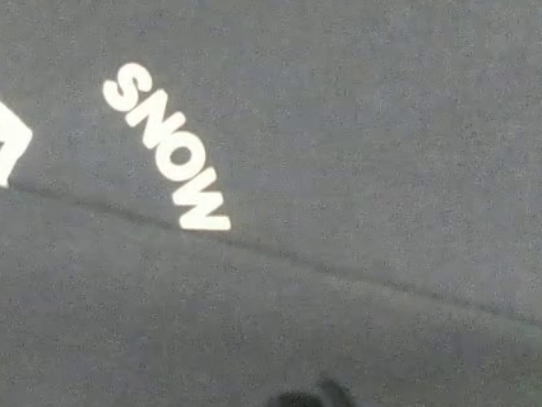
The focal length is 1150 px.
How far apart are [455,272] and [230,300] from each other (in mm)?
40

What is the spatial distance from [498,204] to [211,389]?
61 millimetres

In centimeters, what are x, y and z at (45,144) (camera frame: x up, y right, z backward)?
(1.1, -4.2, -21.1)

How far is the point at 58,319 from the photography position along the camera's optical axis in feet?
0.702

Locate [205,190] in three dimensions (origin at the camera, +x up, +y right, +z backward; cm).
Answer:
(0.2, -1.2, -20.9)

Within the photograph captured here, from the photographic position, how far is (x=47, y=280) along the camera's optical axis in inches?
8.39

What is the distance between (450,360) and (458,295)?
12 millimetres

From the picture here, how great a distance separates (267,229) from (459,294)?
0.116 ft

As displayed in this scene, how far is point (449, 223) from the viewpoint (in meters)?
0.207

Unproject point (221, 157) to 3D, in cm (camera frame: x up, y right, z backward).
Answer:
(0.8, -0.9, -20.9)

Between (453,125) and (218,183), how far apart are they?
42 mm

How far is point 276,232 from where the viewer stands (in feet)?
0.687

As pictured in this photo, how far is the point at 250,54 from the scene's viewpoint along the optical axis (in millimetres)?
206

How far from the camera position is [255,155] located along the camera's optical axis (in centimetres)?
20.8

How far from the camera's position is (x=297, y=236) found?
209 mm

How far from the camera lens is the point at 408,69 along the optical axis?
8.06 inches

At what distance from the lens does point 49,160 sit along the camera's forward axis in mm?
211
